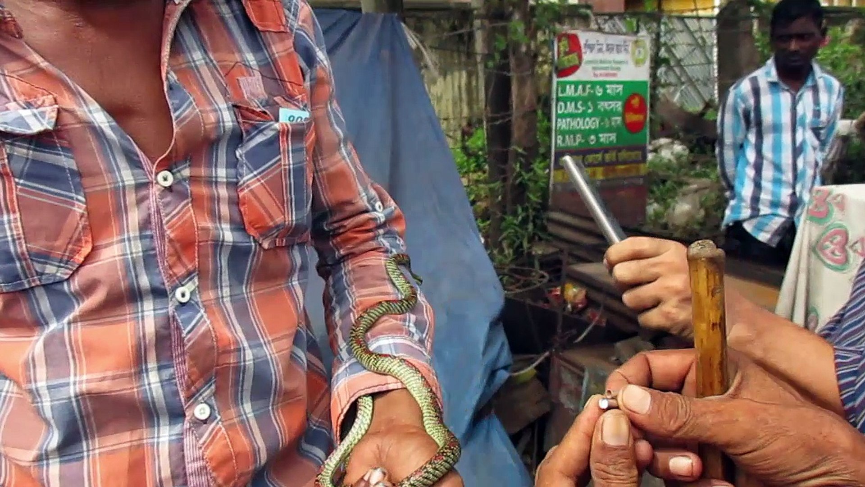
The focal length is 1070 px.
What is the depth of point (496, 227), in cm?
437.5
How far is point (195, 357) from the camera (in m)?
1.761
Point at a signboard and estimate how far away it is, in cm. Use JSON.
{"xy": [602, 121], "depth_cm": 428.1}
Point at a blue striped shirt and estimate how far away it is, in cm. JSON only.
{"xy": [775, 148], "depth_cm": 391.2}
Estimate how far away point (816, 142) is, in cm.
393.4
